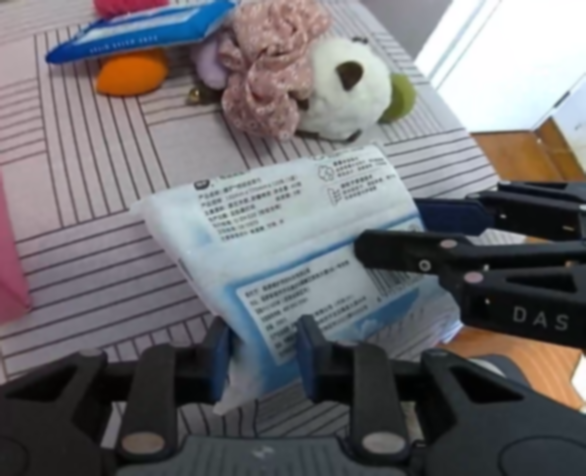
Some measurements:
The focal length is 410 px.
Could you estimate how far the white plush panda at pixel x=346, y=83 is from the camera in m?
0.246 meters

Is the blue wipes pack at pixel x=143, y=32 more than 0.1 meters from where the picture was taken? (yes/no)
yes

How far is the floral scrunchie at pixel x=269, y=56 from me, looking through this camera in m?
0.230 meters

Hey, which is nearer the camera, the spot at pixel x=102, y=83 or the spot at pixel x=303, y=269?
the spot at pixel x=303, y=269

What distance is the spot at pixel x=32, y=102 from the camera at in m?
0.241 meters

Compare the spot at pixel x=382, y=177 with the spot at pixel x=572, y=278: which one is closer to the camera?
the spot at pixel x=572, y=278

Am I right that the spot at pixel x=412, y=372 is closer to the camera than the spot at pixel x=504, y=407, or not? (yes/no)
no

